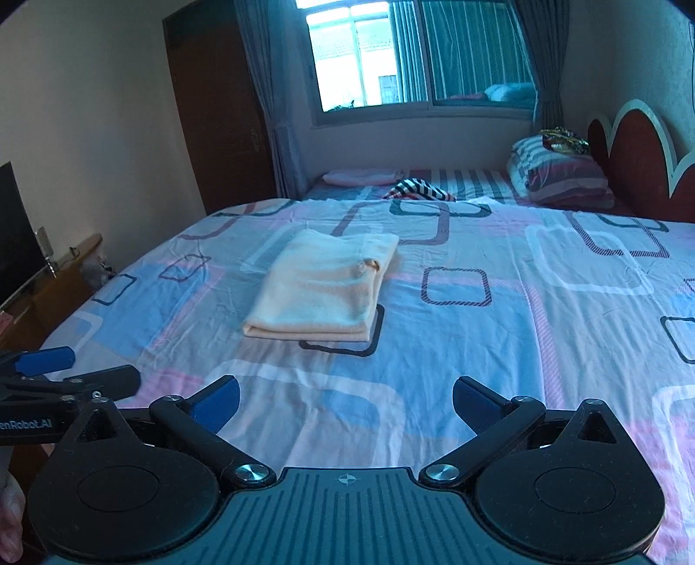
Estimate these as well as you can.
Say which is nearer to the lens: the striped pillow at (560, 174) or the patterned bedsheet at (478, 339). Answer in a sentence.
I'd say the patterned bedsheet.
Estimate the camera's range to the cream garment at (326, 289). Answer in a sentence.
It's 47 centimetres away.
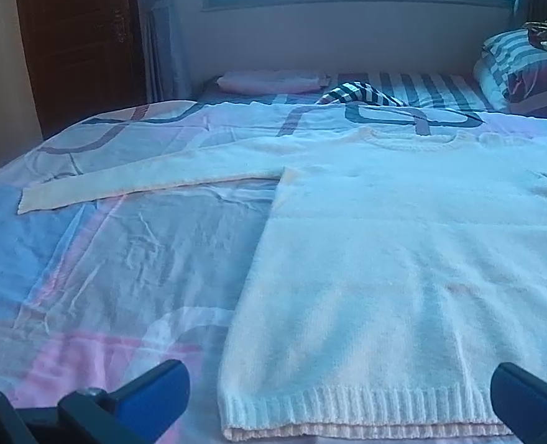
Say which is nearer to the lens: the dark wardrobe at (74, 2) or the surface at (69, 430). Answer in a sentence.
I'd say the surface at (69, 430).
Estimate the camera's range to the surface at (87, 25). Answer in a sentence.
It's 229 centimetres away.
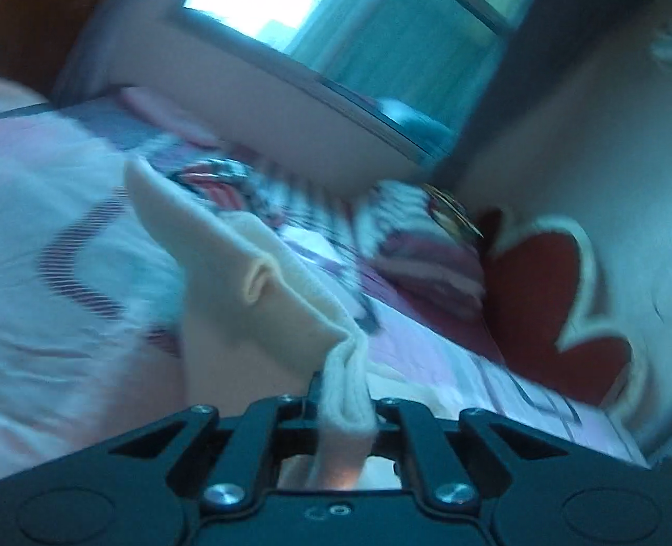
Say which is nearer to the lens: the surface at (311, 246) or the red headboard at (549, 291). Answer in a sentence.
I'd say the surface at (311, 246).
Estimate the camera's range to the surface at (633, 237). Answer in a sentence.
It's 119 centimetres away.
